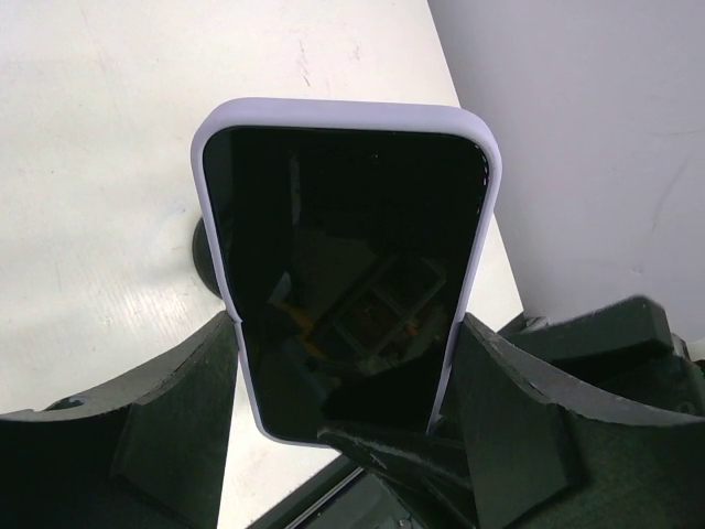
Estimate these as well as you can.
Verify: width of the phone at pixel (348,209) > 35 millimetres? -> Yes.
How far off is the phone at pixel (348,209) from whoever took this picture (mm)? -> 115 millimetres.
